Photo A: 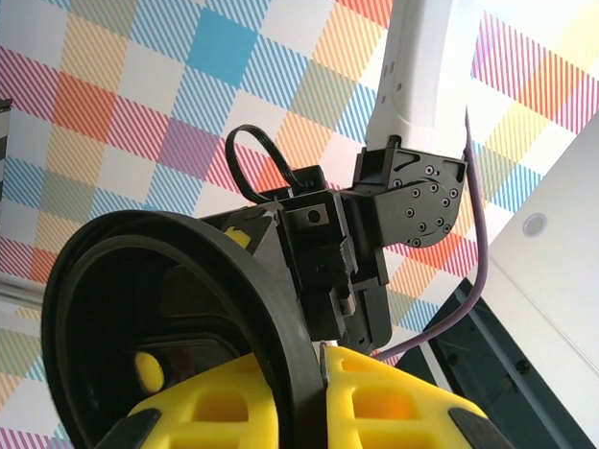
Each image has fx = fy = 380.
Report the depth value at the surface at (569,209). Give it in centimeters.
136.8 cm.
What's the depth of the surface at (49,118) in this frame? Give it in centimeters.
61.1 cm.
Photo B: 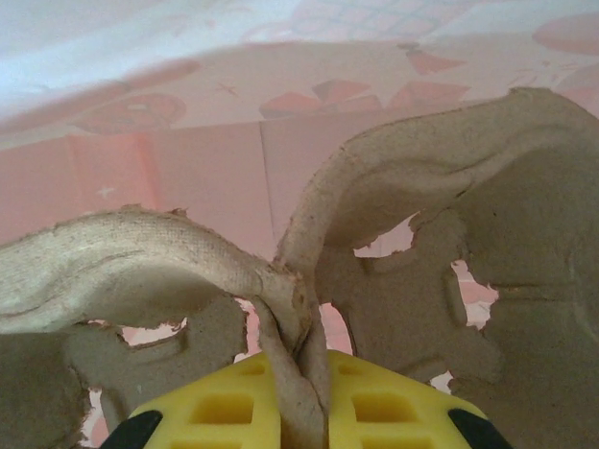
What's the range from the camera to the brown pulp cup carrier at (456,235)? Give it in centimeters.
11.2 cm.
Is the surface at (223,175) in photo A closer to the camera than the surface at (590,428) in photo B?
No.
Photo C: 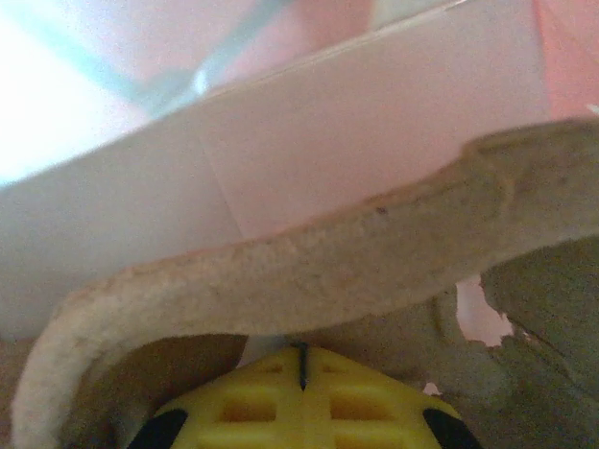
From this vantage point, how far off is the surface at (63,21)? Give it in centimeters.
6.8 cm.
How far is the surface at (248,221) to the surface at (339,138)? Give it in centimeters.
2.8 cm.
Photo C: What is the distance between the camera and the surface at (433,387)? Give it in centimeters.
10.1 cm.
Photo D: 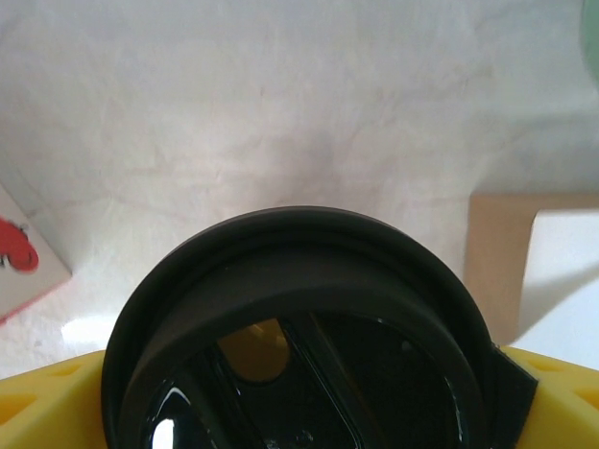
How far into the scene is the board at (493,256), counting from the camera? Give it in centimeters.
17.6 cm.
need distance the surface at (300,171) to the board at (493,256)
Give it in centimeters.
10.3 cm.
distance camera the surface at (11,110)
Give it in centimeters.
19.6 cm.
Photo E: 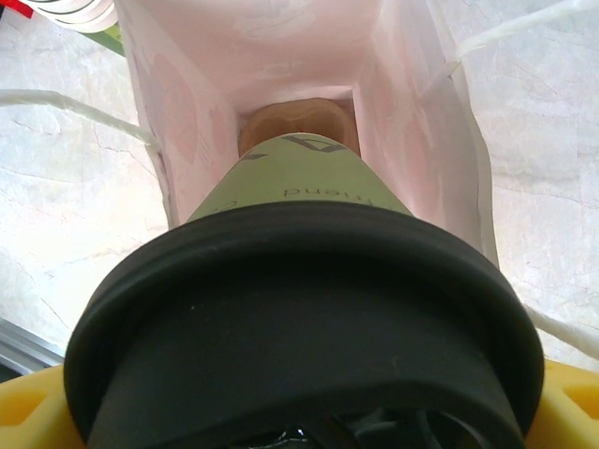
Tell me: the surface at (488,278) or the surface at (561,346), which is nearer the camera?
The surface at (488,278).
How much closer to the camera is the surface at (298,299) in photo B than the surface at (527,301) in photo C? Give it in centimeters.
2.3 cm.
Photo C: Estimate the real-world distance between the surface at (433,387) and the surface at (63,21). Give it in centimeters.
11.8 cm.
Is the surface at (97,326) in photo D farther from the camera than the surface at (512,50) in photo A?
No.
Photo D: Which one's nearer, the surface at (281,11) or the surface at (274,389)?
The surface at (274,389).
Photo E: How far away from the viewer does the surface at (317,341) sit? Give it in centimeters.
6.1 cm.
